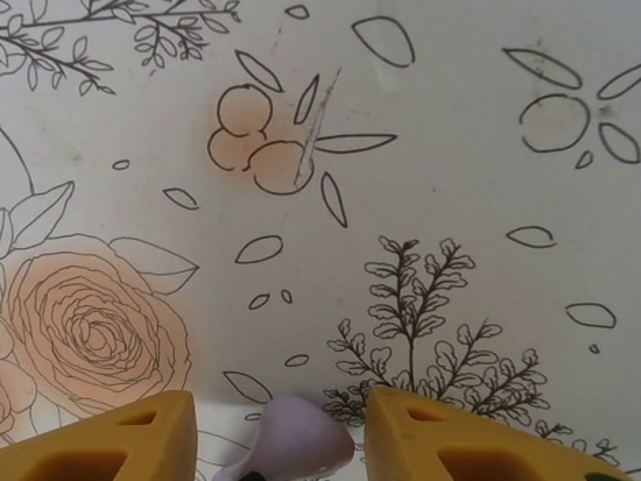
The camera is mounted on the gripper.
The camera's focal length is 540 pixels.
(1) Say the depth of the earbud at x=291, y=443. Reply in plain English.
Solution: By my estimate, the earbud at x=291, y=443 is 3.5 inches from the camera.
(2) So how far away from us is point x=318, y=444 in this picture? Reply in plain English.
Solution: Relative to the camera, point x=318, y=444 sits at a depth of 3.6 inches.
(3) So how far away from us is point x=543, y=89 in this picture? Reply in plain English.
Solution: The estimated depth of point x=543, y=89 from the camera is 2.7 inches.
